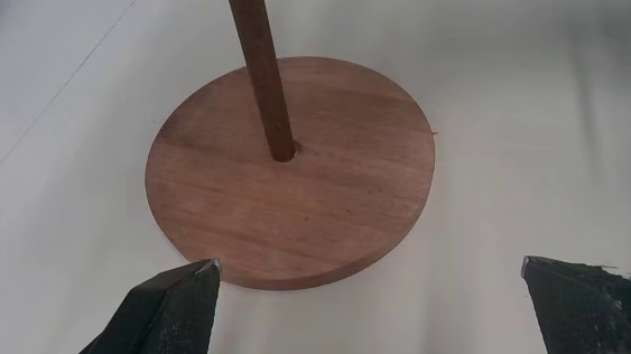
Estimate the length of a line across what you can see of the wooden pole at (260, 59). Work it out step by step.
Actual span: about 1.2 cm
Edge pixels: (245, 63), (274, 56)
Apparent span = sqrt((274 - 245)^2 + (63 - 56)^2) = 30 px
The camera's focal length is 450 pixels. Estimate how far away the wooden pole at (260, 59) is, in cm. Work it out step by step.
Distance = focal length * actual span / apparent span = 450 * 1.2 / 30 = 18.0 cm
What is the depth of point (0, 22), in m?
0.317
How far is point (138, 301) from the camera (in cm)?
7.4
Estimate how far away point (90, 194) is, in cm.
22.4
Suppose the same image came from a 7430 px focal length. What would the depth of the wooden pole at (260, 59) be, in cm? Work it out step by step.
Distance = focal length * actual span / apparent span = 7430 * 1.2 / 30 = 297.2 cm
